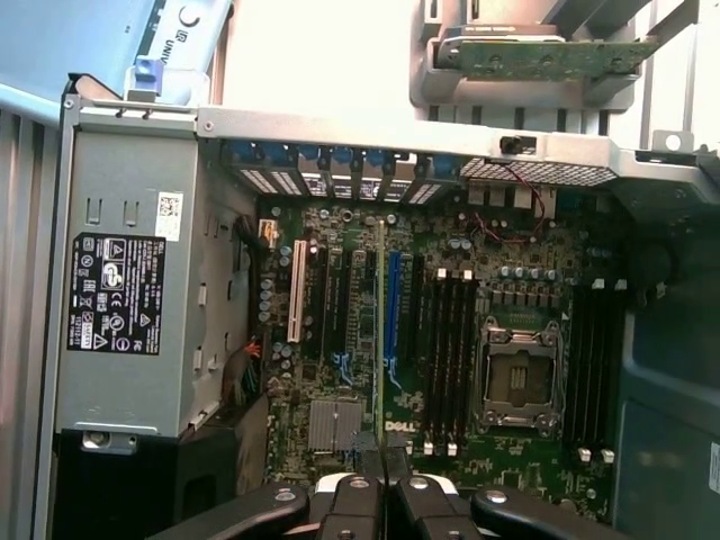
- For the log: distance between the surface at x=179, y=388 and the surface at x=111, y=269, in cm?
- 7.4 cm
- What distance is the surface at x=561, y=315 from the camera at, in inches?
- 15.3 in
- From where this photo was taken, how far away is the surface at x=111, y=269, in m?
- 0.238 m
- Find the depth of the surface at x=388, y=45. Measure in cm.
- 40.4 cm
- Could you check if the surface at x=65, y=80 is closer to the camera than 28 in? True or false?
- true
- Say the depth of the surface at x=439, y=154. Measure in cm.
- 26.6 cm
